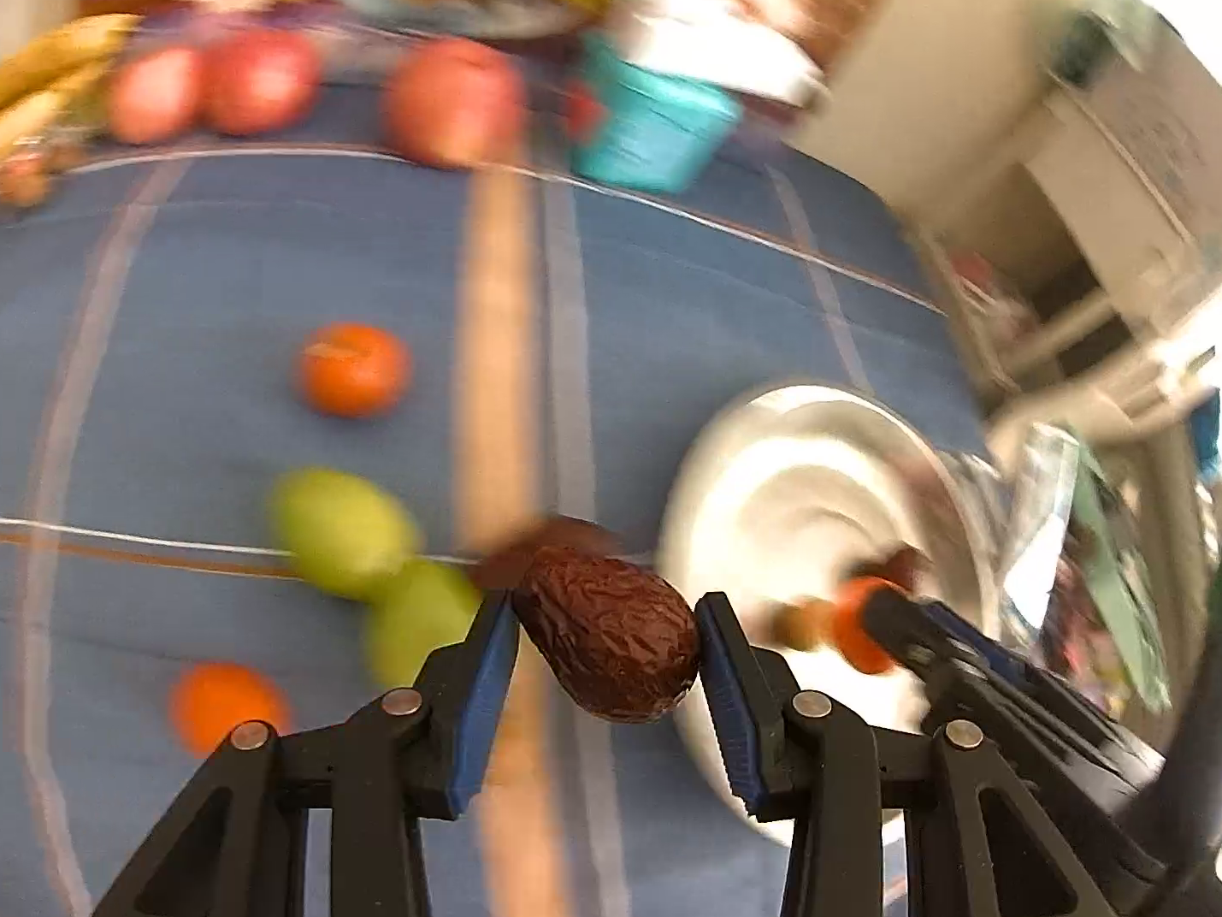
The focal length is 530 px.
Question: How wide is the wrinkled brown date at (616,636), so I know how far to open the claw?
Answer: It's about 41 millimeters across.

